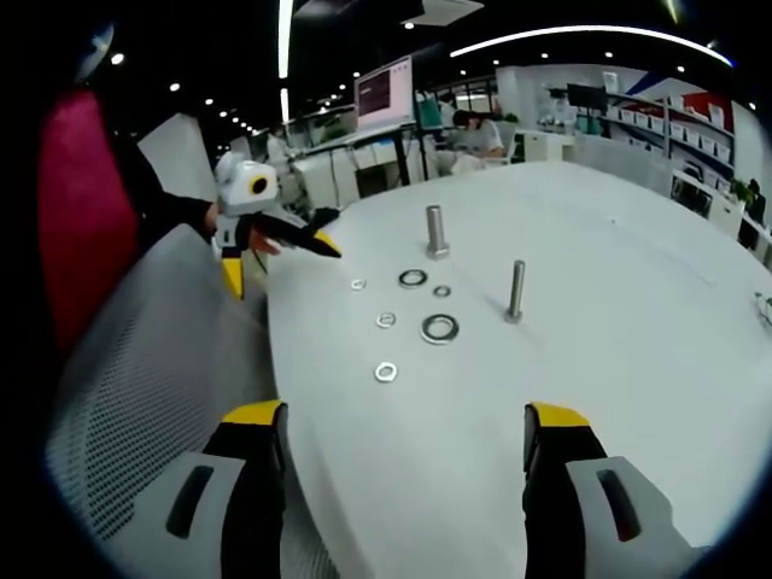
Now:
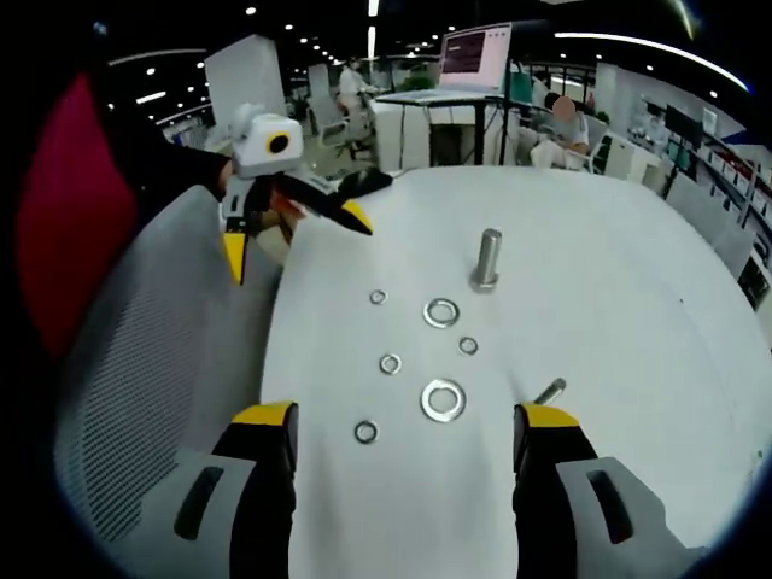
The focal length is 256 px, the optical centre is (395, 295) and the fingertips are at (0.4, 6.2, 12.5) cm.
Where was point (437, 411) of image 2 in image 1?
[437, 337]
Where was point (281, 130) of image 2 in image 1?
[261, 174]
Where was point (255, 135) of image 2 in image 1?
[239, 178]
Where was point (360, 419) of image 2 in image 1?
[375, 365]
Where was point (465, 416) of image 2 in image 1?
[460, 334]
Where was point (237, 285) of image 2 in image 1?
[237, 300]
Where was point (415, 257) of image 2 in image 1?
[378, 253]
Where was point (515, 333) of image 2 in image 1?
[476, 274]
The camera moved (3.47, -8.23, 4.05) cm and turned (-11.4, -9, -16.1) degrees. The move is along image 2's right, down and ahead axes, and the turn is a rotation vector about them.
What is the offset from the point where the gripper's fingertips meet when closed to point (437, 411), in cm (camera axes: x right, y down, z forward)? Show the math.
Same point in image 1: (437, 337)
Lens distortion: too large to triangulate
Estimated depth: about 18.2 cm
Right of the camera: about 3.2 cm
Down from the camera: about 9.0 cm
From the fingertips = (right, down, depth) - fingertips = (3.2, 9.0, 18.2) - (0.4, 6.2, 12.5) = (2.8, 2.8, 5.7) cm
Between the fingers? no
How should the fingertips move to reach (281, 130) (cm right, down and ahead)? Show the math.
Same point in image 1: (261, 174)
Lens distortion: significant, but it mostly cancels in the depth
Without the rotation = (261, 174) rotated by (11.4, 9, 16.1) degrees = (342, 84)
Disparity in x = 342 - 281 = 61 px
Pixels from centre = 342 - 395 = -53 px
Depth = (focal length * move right - pixels from centre * move ahead) / disparity = (256 * 3.47 - (-53) * 4.05) / 61 = (888.32 - (-214.65)) / 61 = 1102.97 / 61 = 18.1 cm
Right of the camera: about -10.4 cm
Down from the camera: about -15.0 cm
From the fingertips = (right, down, depth) - fingertips = (-10.4, -15.0, 18.1) - (0.4, 6.2, 12.5) = (-10.8, -21.2, 5.6) cm
Between the fingers? no
